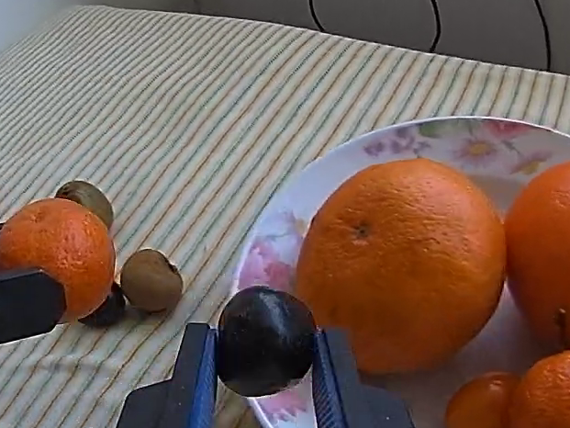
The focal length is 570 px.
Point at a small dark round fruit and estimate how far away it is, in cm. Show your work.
Position in the image: (266, 342)
Opposite edges: (260, 397), (269, 288)
Size in pixels = √((269 − 260)² + (397 − 288)²) = 109 px
Physical size ≈ 2.4 cm
Depth = focal length × physical size / size in pixels = 570 × 2.4 / 109 = 12.6 cm
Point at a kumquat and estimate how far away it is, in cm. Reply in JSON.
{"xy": [482, 408], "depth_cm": 16.1}
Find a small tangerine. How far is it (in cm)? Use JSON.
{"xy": [569, 406], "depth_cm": 13.0}
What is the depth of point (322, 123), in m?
0.32
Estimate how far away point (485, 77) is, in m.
0.32
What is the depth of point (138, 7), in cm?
61.0
